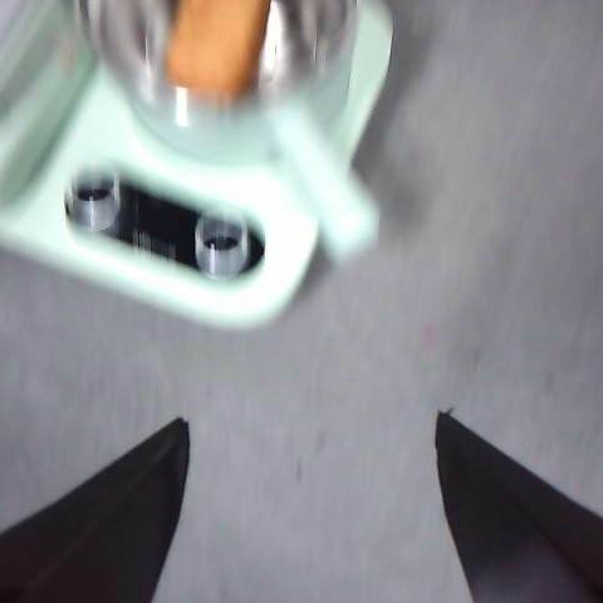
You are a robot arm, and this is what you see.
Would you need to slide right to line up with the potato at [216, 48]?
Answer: No.
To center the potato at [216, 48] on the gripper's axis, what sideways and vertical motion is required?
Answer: Move the gripper 5.1 cm left and 8.8 cm up.
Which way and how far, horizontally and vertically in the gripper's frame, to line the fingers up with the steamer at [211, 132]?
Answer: Go 5.5 cm left and 4.5 cm up.
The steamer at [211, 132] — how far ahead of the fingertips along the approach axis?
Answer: About 22.4 cm.
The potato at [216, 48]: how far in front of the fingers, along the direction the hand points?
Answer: Approximately 23.9 cm.
